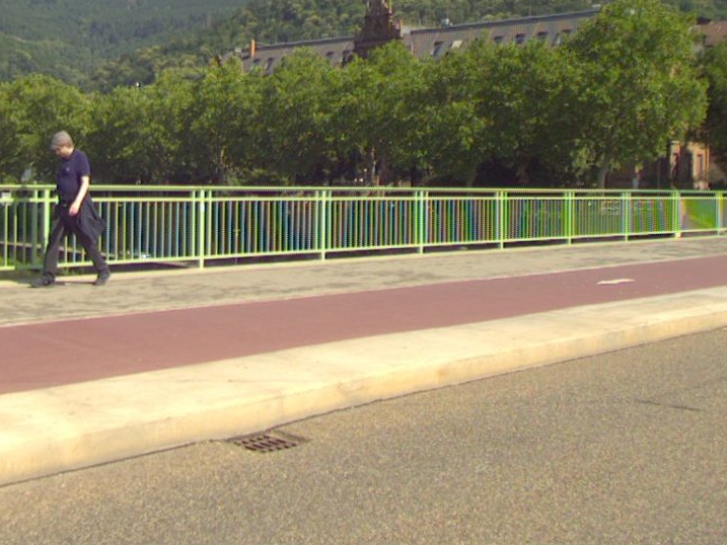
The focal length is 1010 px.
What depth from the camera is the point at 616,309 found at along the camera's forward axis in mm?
11131

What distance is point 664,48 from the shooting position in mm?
76015

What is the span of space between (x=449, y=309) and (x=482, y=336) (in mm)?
1620

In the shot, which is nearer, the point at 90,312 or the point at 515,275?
the point at 90,312

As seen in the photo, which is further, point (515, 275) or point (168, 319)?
point (515, 275)

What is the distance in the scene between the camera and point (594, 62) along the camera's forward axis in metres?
75.9

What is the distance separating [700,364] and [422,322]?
2232mm

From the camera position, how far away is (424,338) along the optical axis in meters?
8.49

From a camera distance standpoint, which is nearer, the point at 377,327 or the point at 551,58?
the point at 377,327

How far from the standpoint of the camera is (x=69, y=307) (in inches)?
353

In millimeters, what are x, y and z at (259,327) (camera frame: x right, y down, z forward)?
(-878, 444, 8462)

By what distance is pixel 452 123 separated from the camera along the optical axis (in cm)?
8064

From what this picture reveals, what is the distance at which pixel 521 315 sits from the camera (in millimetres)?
10220

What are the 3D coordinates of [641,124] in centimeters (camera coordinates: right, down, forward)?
(2008, -1084, 8116)

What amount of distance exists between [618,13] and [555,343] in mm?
73879

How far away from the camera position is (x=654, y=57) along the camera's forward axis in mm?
76259

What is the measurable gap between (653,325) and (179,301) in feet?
14.9

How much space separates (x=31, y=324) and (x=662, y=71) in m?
72.5

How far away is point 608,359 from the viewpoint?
9334 millimetres

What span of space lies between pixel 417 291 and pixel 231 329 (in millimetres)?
3766

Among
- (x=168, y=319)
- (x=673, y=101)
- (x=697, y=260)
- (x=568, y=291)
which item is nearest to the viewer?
(x=168, y=319)

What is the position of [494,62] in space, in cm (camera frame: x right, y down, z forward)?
(952, -1536, 7919)

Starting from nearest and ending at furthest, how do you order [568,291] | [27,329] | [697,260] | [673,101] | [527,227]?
1. [27,329]
2. [568,291]
3. [697,260]
4. [527,227]
5. [673,101]
